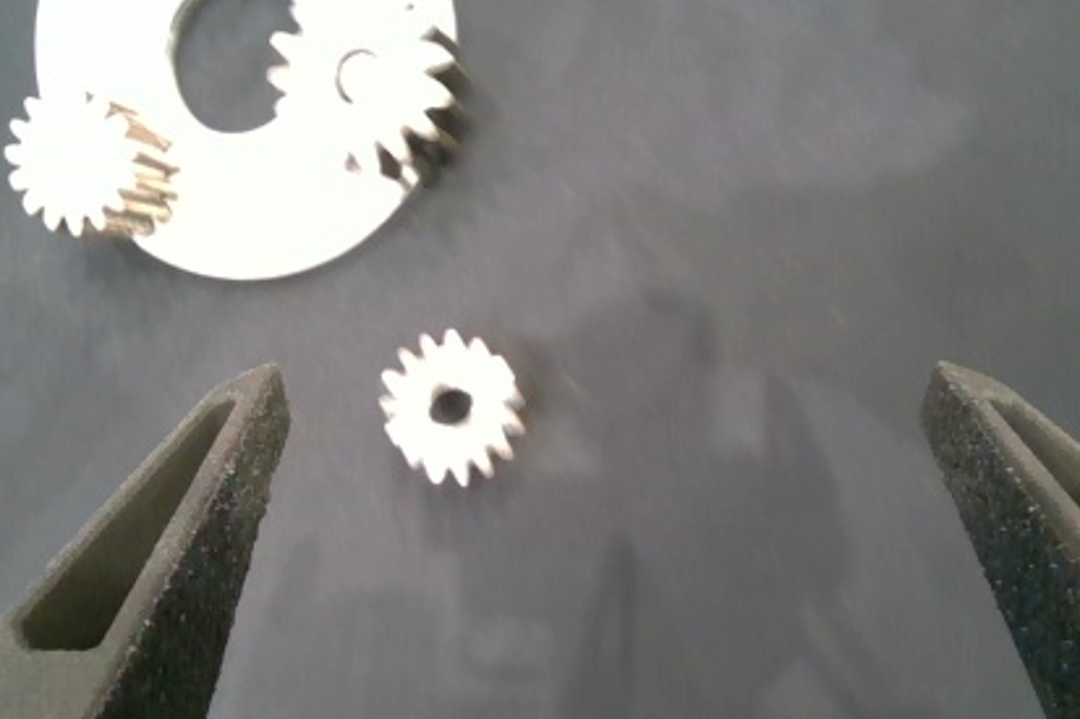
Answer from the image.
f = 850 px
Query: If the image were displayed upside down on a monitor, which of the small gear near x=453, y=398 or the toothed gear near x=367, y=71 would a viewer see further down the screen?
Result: The toothed gear.
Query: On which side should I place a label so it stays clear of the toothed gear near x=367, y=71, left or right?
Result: Right.
